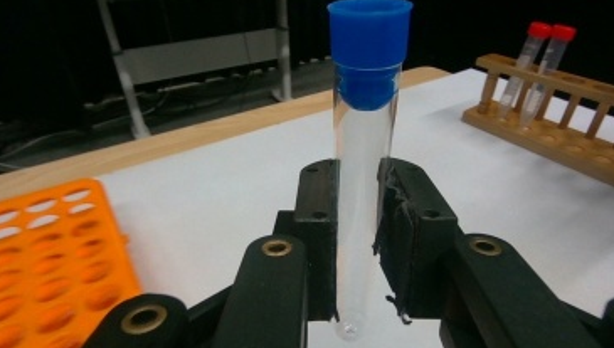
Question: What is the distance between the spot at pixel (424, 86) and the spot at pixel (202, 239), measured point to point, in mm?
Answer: 437 mm

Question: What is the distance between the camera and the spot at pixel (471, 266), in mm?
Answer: 64 mm

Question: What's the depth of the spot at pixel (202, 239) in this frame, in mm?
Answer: 306 mm

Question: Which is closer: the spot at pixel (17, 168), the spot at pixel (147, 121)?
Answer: the spot at pixel (17, 168)

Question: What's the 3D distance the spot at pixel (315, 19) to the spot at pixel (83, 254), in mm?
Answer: 2397 mm

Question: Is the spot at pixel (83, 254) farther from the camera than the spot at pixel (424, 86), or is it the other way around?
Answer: the spot at pixel (424, 86)

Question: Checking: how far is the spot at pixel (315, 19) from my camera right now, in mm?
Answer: 2377 mm

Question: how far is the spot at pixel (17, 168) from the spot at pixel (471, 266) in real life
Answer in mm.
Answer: 1888 mm

